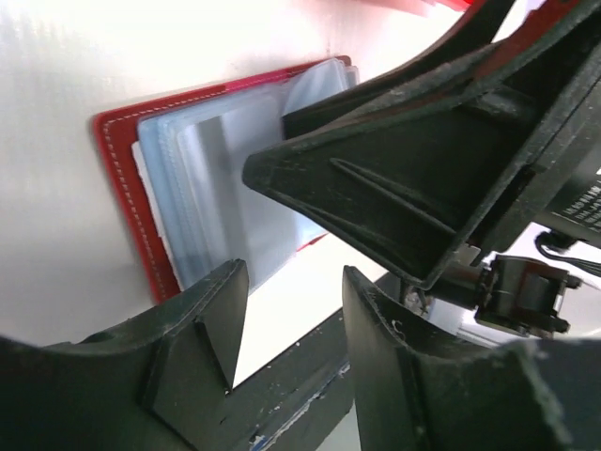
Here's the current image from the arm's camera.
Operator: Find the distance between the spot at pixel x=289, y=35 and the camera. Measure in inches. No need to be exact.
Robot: 7 in.
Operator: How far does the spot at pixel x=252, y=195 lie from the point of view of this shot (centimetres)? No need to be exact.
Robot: 17 cm.
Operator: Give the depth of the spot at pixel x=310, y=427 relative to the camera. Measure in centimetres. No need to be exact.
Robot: 31 cm.
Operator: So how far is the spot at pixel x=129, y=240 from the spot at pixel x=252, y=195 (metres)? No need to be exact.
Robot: 0.06 m.
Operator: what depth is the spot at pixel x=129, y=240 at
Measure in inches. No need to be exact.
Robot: 6 in.
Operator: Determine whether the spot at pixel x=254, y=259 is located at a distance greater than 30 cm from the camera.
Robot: No.
